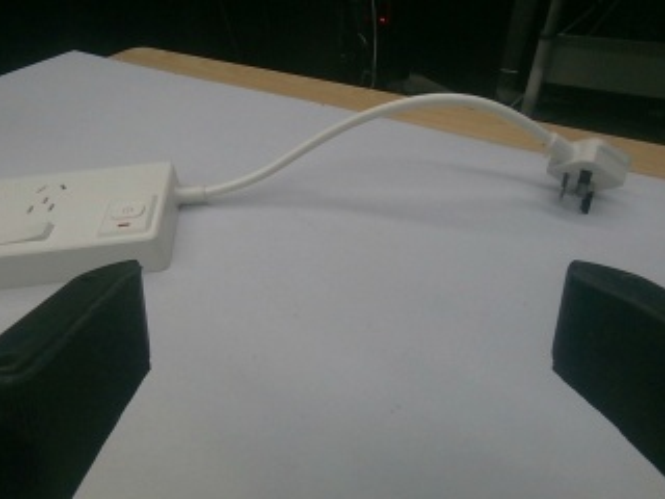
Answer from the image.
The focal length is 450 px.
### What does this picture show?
A white power strip with a short cord and plug lies on a white surface, with two dark gripper fingers in the foreground.

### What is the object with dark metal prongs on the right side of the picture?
It is a white electrical plug.

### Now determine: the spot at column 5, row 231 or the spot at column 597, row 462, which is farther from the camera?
The spot at column 5, row 231.

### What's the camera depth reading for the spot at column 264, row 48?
1.736 m.

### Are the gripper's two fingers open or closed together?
The gripper's fingers are open, with a wide gap between them.

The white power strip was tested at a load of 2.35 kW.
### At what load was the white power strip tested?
2.35 kW

